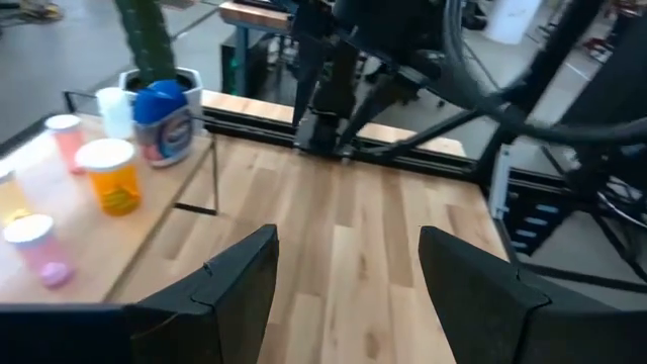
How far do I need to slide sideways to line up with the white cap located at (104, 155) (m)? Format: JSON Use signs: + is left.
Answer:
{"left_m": 0.217}
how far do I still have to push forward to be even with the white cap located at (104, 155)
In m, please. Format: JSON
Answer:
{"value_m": 0.196}
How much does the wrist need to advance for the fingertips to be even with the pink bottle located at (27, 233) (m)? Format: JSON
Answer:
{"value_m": 0.109}
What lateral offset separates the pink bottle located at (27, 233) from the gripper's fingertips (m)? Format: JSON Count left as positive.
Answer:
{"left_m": 0.224}
